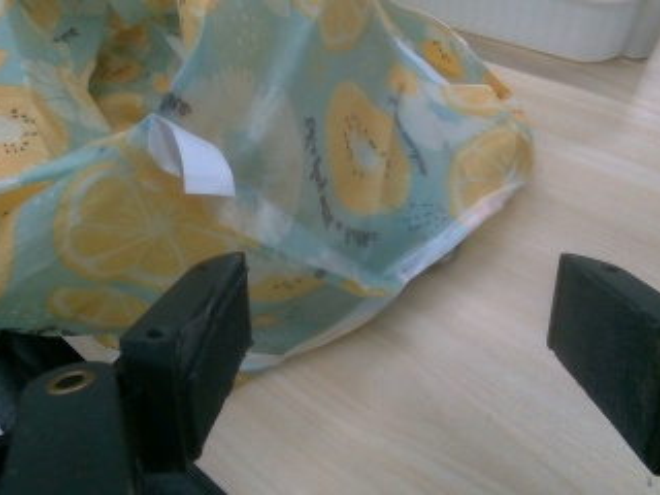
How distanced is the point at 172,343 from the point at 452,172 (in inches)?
5.42

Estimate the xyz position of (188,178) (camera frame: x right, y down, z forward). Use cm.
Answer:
(-3.1, -1.5, 10.1)

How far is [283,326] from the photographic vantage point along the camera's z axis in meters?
0.165

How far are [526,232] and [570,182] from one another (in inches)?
1.29

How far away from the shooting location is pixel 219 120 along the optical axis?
0.375 ft

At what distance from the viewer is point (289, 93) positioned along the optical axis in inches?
5.17

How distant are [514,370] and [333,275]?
76 millimetres

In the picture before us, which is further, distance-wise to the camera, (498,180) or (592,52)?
(592,52)

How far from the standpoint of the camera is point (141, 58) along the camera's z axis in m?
0.276

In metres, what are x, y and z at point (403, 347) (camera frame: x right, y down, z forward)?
(0.029, 0.039, 0.173)

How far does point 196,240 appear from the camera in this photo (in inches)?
4.91

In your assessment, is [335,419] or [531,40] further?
[531,40]

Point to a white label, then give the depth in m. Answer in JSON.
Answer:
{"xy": [190, 168], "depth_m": 0.102}

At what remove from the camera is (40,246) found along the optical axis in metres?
0.115

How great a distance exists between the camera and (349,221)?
157 mm

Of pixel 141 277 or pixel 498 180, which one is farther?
pixel 498 180

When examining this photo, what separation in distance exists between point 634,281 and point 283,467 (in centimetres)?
13.1

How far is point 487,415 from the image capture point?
0.154 metres
